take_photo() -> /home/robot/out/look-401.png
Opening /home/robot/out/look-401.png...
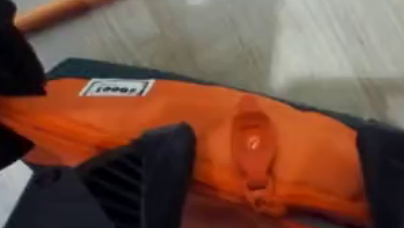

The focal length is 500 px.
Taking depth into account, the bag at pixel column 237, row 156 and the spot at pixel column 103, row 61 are 14.1cm apart.
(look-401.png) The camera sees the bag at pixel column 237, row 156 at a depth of 20.7cm.
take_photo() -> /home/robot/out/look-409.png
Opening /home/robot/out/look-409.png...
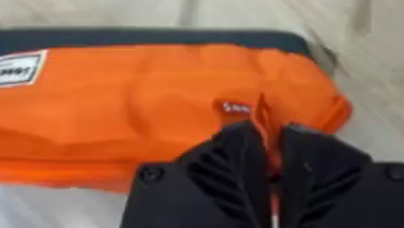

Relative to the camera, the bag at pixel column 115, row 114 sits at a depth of 23.8cm.
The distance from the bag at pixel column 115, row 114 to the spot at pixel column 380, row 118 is 14.2cm.
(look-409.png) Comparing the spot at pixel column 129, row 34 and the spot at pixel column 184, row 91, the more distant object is the spot at pixel column 129, row 34.
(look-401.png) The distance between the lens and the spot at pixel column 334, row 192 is 20.6cm.
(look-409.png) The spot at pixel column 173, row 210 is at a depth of 13.3cm.
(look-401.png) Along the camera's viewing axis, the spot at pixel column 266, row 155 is 20.2cm out.
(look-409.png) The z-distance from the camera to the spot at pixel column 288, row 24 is 26.3cm.
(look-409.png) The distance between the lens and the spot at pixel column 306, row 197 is 13.5cm.
